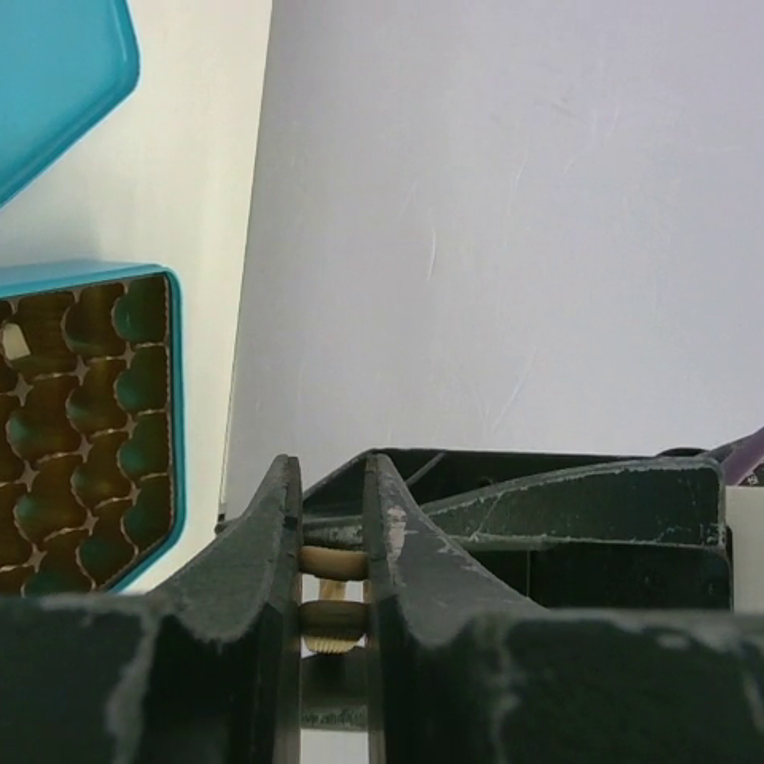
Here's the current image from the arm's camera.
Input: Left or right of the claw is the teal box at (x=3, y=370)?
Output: left
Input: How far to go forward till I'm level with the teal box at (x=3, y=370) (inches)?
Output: 5.0 inches
